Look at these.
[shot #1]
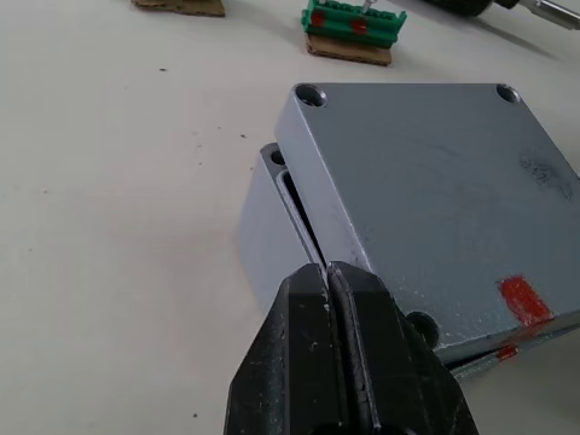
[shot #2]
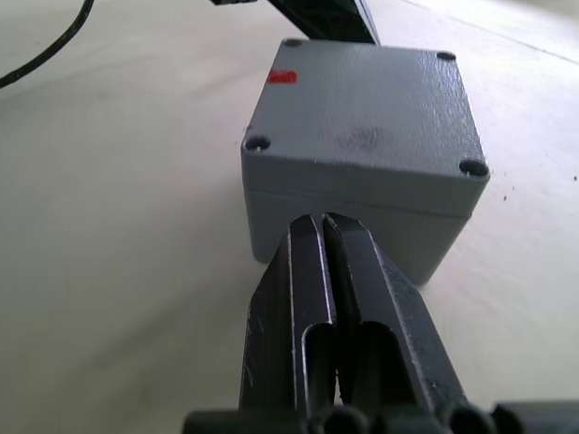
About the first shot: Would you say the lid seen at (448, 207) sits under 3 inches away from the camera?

no

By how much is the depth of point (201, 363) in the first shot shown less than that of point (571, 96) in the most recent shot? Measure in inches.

4.0 inches

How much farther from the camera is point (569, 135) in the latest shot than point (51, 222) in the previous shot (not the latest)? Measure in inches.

2.5 inches

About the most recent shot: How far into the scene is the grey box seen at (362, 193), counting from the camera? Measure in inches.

around 4.0 inches

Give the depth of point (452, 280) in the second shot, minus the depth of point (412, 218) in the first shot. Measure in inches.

1.3 inches

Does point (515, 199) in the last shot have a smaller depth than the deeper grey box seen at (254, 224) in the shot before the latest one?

no

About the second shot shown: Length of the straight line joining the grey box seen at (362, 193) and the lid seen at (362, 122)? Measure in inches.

around 1.0 inches

